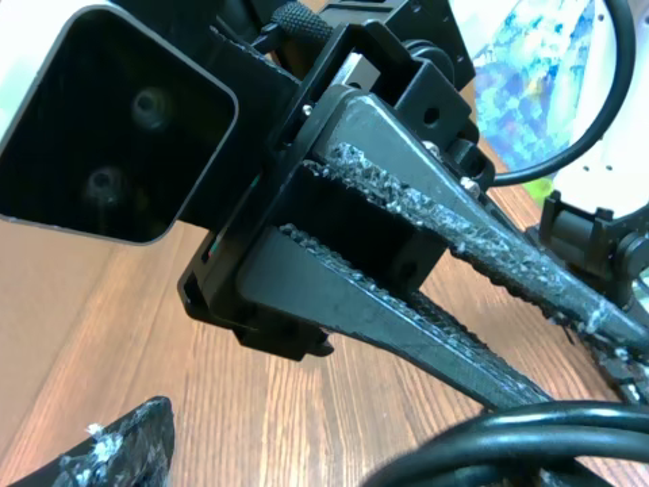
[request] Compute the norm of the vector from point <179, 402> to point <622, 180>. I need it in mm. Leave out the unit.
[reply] 414
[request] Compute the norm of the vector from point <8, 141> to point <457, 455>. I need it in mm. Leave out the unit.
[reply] 93
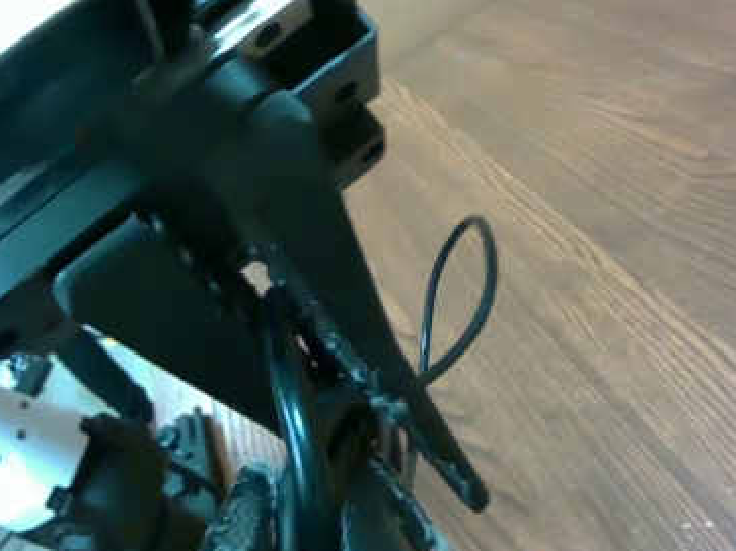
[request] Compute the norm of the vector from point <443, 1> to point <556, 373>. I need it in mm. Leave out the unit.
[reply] 626
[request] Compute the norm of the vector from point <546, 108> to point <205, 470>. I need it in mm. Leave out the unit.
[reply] 490
